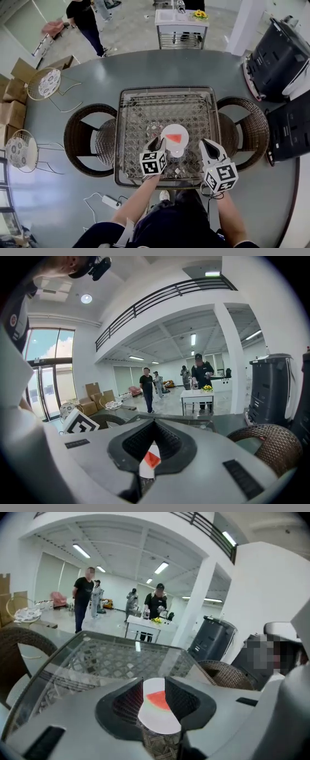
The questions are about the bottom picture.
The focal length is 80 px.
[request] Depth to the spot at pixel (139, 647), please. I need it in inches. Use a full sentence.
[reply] The distance between the lens and the spot at pixel (139, 647) is 15.4 inches.
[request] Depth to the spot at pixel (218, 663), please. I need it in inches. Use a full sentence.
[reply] The distance between the lens and the spot at pixel (218, 663) is 20.5 inches.
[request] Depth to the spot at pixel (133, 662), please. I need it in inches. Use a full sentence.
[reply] The distance between the lens and the spot at pixel (133, 662) is 11.6 inches.
